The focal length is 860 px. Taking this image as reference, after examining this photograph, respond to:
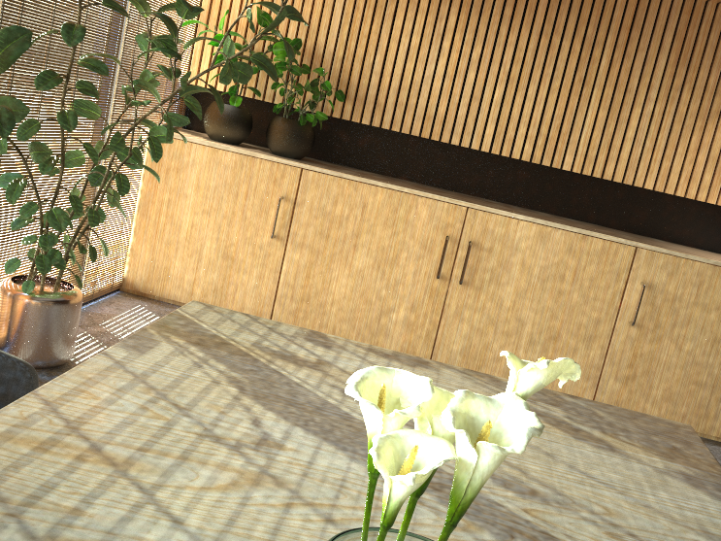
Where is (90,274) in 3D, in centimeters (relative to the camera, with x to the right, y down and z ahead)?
(-186, 3, 597)

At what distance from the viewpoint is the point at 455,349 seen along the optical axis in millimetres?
6333

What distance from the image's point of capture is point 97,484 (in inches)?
64.6

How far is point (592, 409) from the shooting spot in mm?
2889

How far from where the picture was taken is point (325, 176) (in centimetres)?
627

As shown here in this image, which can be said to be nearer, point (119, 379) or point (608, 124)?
point (119, 379)

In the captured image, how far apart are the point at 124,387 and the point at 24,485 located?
1.94 feet

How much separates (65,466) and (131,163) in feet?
11.2

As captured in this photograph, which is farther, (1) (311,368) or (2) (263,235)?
(2) (263,235)

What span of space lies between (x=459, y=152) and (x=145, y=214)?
8.22 ft

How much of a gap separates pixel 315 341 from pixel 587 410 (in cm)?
94

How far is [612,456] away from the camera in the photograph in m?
2.46

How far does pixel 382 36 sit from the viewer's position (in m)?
6.65

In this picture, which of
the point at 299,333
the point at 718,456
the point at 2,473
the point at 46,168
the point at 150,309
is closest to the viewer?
the point at 2,473

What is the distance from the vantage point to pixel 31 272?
4.65 meters

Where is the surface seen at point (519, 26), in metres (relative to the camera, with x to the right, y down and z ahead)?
(1.24, -1.90, 6.70)

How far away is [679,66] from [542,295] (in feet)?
6.64

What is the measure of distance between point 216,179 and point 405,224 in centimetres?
143

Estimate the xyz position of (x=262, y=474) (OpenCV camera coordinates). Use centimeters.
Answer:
(-21, 44, 184)

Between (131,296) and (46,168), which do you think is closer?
(46,168)

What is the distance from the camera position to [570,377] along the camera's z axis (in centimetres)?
116

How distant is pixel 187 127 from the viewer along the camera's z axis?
7.17 m

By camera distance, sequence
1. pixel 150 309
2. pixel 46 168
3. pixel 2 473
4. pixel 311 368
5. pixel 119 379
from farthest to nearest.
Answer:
pixel 150 309 > pixel 46 168 > pixel 311 368 > pixel 119 379 > pixel 2 473
